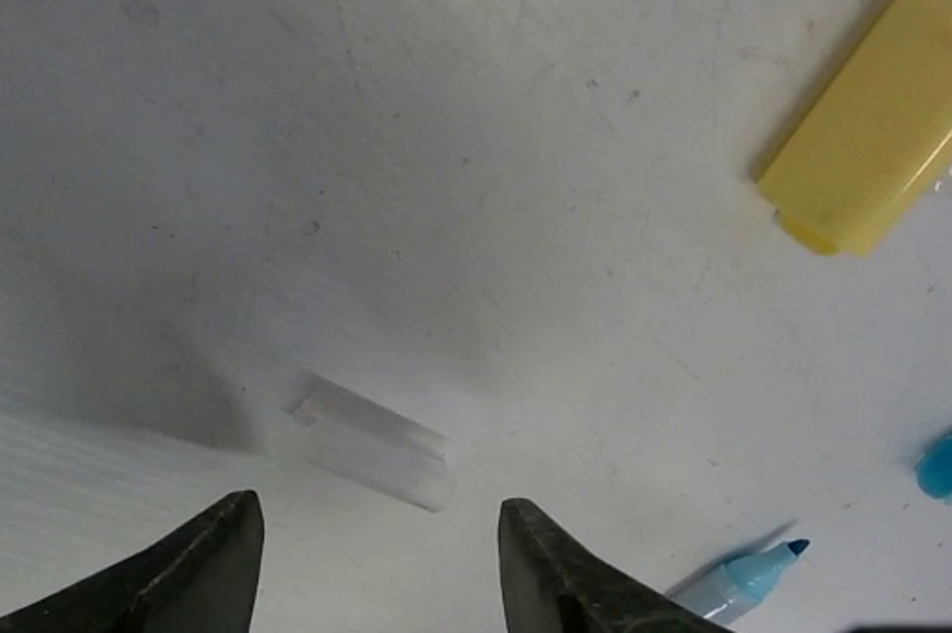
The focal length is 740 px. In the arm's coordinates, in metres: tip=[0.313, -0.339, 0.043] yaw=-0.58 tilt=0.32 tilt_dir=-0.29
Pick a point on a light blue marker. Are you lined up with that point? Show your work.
Light blue marker: pixel (737, 585)
Spot straight below the gripper: (348, 426)
Offset right in the picture ≈ 0.127 m
Offset up in the picture ≈ -0.102 m
Picture right, in the arm's axes = (cos(yaw), sin(yaw)) = (cos(-0.58), sin(-0.58)) = (0.836, -0.548)
Picture up, in the arm's axes = (-sin(yaw), cos(yaw)) = (0.548, 0.836)
Move = offset right × picture right + offset up × picture up = 0.127 × (0.836, -0.548) + (-0.102) × (0.548, 0.836) = (0.050, -0.155) m
Goal = tip + move = (0.313, -0.339) + (0.050, -0.155) = (0.363, -0.494) m
Distance to move = √(0.050² + (-0.155)²) = 0.163 m
Lined up (within 0.02 m)? 0.163 ≥ 0.02, so no
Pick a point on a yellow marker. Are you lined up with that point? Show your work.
Yellow marker: pixel (928, 77)
Spot straight below the gripper: (348, 426)
Offset right in the picture ≈ 0.093 m
Offset up in the picture ≈ 0.073 m
Picture right, in the arm's axes = (cos(yaw), sin(yaw)) = (cos(-0.58), sin(-0.58)) = (0.836, -0.548)
Picture up, in the arm's axes = (-sin(yaw), cos(yaw)) = (0.548, 0.836)
Move = offset right × picture right + offset up × picture up = 0.093 × (0.836, -0.548) + 0.073 × (0.548, 0.836) = (0.118, 0.010) m
Goal = tip + move = (0.313, -0.339) + (0.118, 0.010) = (0.431, -0.329) m
Distance to move = √(0.118² + 0.010²) = 0.118 m
Lined up (within 0.02 m)? 0.118 ≥ 0.02, so no
